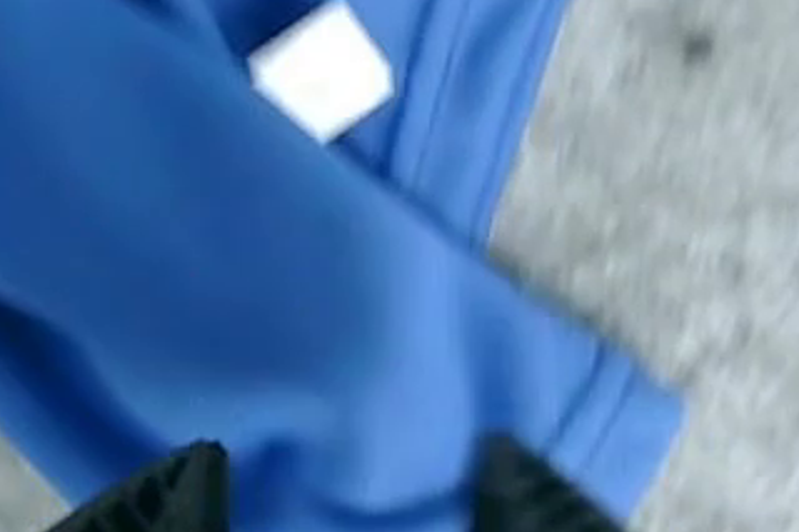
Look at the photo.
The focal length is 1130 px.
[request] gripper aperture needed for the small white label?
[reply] 2 cm.
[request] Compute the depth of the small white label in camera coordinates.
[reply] 18 cm.
